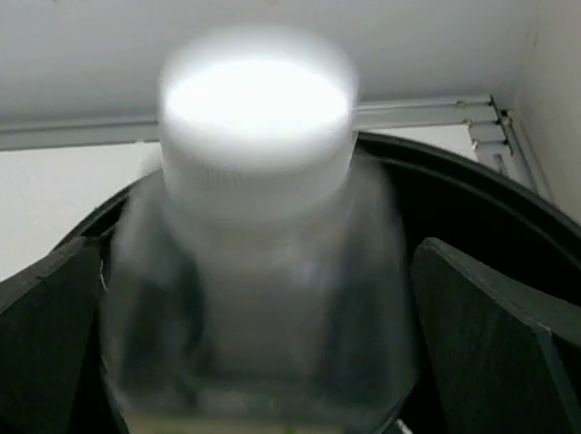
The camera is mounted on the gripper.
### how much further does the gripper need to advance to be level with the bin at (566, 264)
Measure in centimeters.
2.5 centimeters.

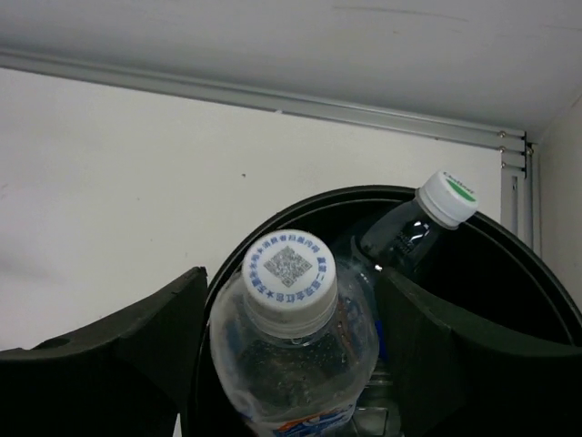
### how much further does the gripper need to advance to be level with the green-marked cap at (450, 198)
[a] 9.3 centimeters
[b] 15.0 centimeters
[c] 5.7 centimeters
[c] 5.7 centimeters

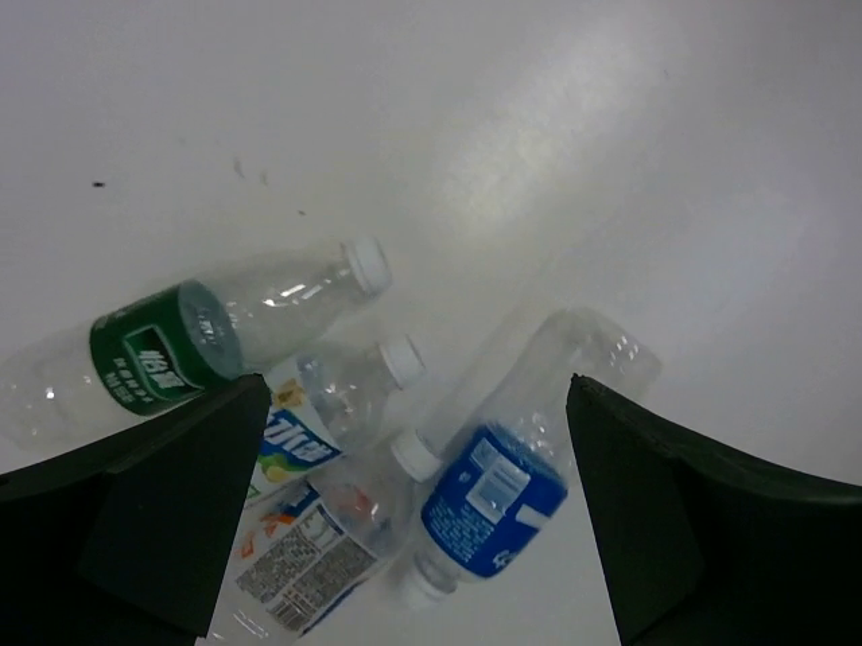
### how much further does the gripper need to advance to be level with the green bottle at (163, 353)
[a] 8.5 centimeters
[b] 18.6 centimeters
[a] 8.5 centimeters

